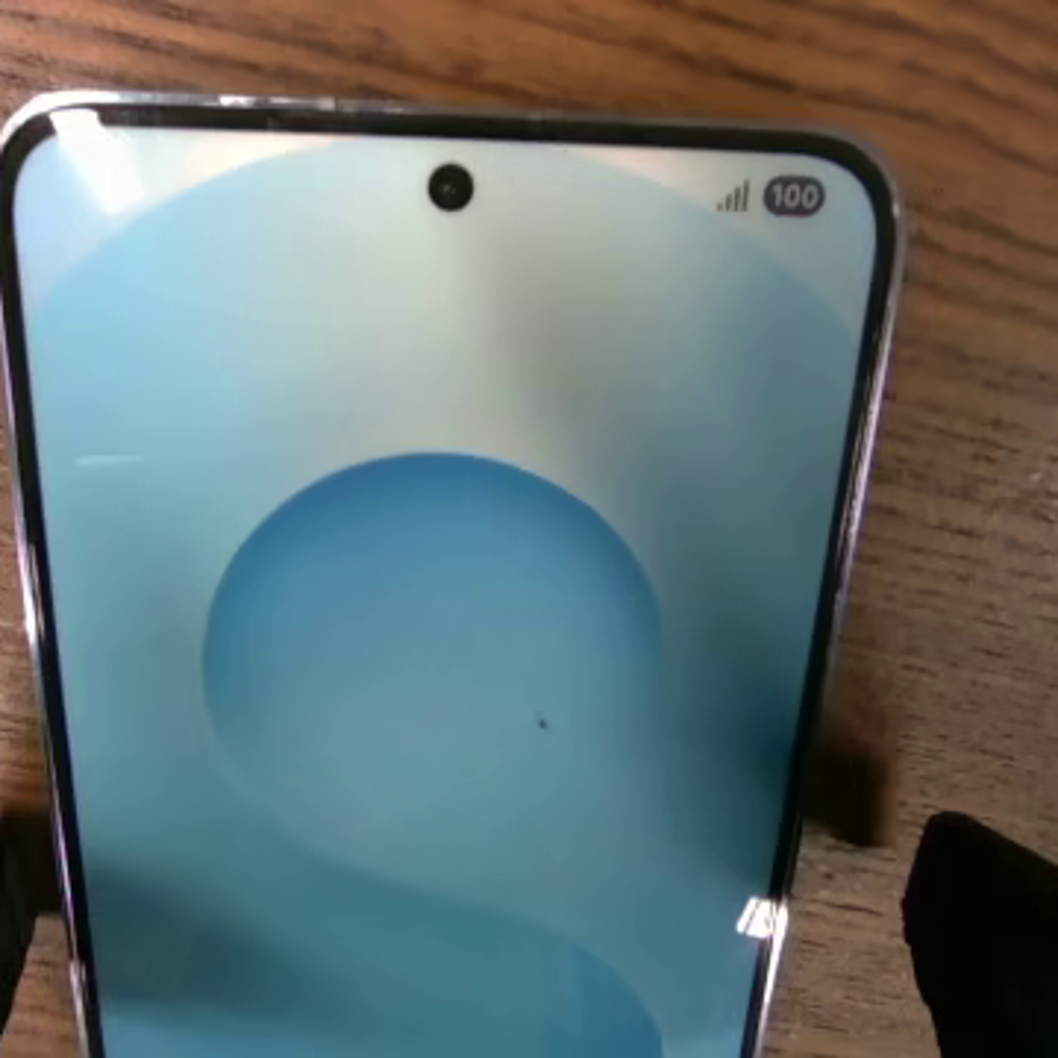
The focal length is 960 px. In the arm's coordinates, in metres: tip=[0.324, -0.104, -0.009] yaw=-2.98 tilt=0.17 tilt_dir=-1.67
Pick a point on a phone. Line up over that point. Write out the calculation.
Phone: at (445, 357)
Spot straight below the gripper: (465, 860)
Error right in the picture ≈ -0.002 m
Error up in the picture ≈ 0.050 m
Picture right, in the arm's axes = (cos(yaw), sin(yaw)) = (cos(-2.98), sin(-2.98)) = (-0.987, -0.161)
Picture up, in the arm's axes = (-sin(yaw), cos(yaw)) = (0.161, -0.987)
Move = error right × picture right + error up × picture up = -0.002 × (-0.987, -0.161) + 0.050 × (0.161, -0.987) = (0.010, -0.049) m
Goal = tip + move = (0.324, -0.104) + (0.010, -0.049) = (0.334, -0.153) m
Distance to move = √(0.010² + (-0.049)²) = 0.050 m
Lined up before the move (within 0.02 m)? 0.050 ≥ 0.02, so no
